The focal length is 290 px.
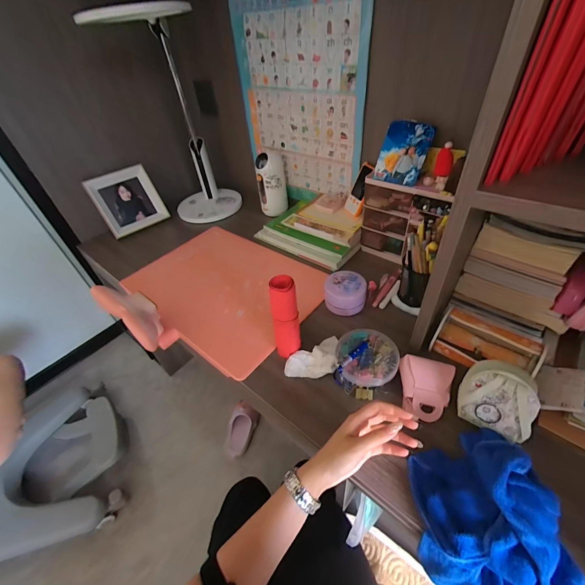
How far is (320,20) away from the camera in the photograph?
0.59m

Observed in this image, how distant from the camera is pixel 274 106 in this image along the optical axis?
2.571 feet

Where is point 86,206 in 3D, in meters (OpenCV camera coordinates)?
(-0.623, -0.259, 0.876)

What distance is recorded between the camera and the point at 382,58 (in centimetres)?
57.0

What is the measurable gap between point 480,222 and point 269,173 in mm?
563

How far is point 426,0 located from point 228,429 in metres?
1.35

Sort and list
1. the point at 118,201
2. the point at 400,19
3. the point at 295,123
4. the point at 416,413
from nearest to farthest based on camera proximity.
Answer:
the point at 416,413 → the point at 400,19 → the point at 295,123 → the point at 118,201

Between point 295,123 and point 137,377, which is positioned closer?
point 295,123

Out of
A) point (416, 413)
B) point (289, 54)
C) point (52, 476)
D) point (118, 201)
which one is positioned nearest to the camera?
point (416, 413)

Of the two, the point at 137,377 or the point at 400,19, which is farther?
the point at 137,377

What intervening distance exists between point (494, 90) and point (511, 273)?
1.053 ft

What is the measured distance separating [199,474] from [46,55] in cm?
133.8

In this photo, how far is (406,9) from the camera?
0.51m

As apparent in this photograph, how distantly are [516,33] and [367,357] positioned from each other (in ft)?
1.25

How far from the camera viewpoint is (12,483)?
1057mm

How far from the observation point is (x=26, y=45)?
609 mm

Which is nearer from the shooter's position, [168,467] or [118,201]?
[118,201]

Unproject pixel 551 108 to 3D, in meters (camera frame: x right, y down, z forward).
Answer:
(0.254, -0.180, 0.285)

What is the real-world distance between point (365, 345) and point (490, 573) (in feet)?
0.90

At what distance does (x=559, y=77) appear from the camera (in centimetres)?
26.5

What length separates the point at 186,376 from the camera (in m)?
1.42

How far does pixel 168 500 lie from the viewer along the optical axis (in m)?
1.07

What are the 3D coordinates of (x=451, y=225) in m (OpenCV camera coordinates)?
(0.184, -0.078, 0.336)
